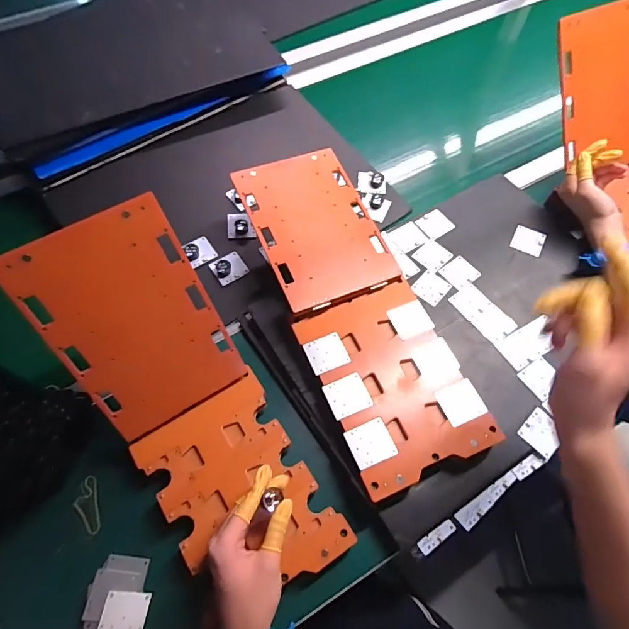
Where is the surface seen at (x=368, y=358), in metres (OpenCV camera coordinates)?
(0.068, 0.056, 0.500)

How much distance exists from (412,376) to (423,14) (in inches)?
36.51

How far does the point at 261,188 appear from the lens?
572 millimetres

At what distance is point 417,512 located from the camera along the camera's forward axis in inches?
17.41

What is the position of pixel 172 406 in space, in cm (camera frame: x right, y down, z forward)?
(-17.1, 11.1, 48.0)

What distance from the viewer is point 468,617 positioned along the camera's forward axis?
3.240 ft

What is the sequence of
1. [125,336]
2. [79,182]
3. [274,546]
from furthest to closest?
[79,182] → [125,336] → [274,546]

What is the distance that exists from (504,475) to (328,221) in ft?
1.288

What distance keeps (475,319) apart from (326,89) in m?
0.666

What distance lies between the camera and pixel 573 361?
315 mm

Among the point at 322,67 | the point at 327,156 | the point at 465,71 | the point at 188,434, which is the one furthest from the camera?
the point at 465,71

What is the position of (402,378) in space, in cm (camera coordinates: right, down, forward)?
(10.7, 8.0, 48.8)

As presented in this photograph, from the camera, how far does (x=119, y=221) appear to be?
399mm

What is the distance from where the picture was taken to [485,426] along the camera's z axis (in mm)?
458

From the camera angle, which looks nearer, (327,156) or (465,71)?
(327,156)

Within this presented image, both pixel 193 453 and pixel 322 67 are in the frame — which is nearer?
pixel 193 453

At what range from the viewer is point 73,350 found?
41.2 centimetres

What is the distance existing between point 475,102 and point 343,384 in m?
0.996

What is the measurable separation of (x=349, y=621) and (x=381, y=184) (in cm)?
64.3

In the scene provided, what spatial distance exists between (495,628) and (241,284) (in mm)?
1030

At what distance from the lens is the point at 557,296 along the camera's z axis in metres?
0.329

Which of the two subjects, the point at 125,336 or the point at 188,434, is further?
the point at 188,434

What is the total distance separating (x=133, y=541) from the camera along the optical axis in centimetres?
44.1
